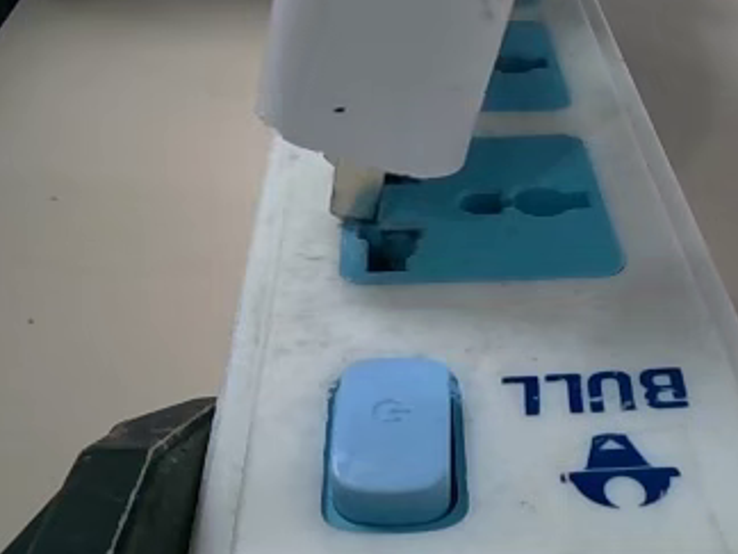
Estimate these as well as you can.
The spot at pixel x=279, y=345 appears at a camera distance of 9.0 cm.
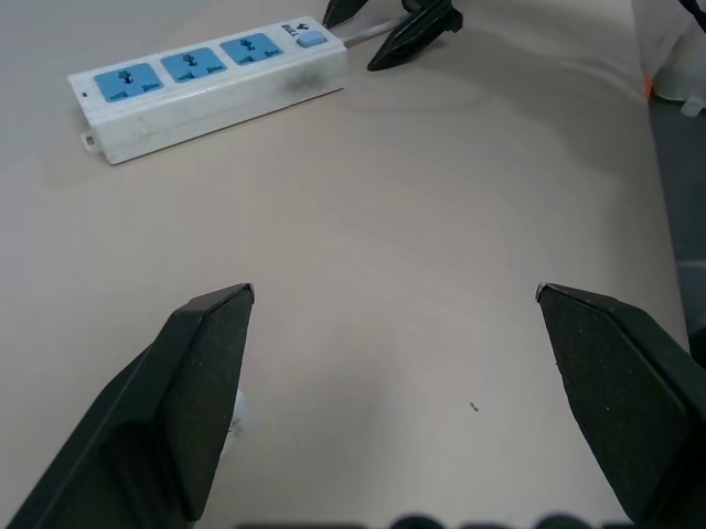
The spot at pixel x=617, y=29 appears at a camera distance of 38.1 cm.
